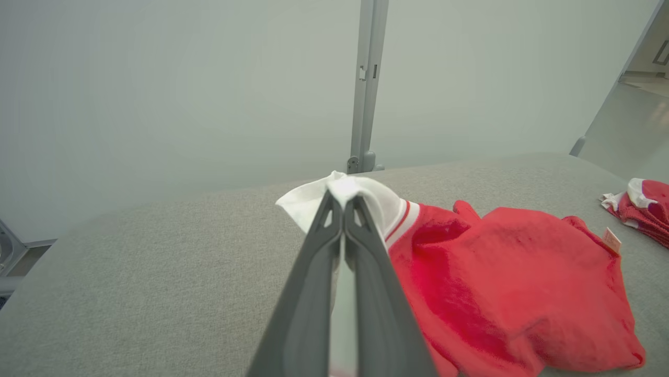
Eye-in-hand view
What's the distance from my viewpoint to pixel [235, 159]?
Roughly 69.2 cm from the viewpoint.
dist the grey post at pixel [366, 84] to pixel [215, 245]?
The distance is about 54.6 cm.
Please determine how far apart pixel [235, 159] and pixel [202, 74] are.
The distance is about 22.4 cm.
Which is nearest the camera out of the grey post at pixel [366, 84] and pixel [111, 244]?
It looks like pixel [111, 244] is nearer.
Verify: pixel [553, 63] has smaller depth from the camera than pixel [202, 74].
no
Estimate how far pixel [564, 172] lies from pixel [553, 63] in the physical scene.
roughly 49.8 cm
